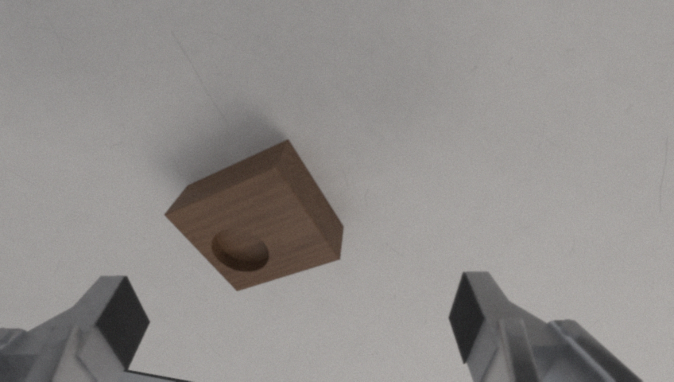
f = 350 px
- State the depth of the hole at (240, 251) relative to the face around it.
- Approx. 7 mm.
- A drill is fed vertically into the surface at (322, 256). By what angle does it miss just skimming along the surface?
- Approx. 90 deg.
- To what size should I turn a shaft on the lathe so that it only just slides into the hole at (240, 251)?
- Approx. 28 mm.
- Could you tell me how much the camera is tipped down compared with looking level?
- Approx. 55 deg.
